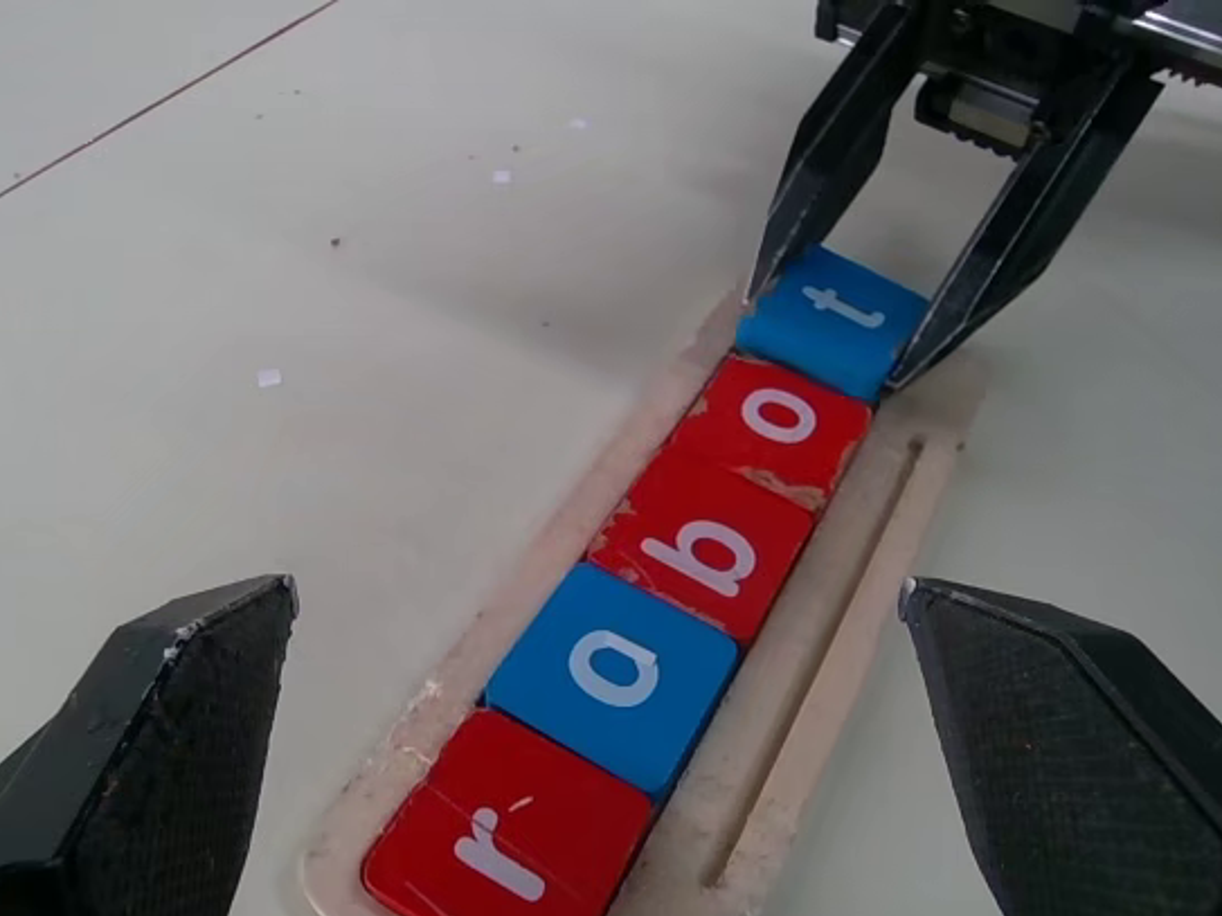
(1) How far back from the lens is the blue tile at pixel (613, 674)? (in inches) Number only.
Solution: 5.7
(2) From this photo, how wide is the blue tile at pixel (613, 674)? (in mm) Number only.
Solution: 32
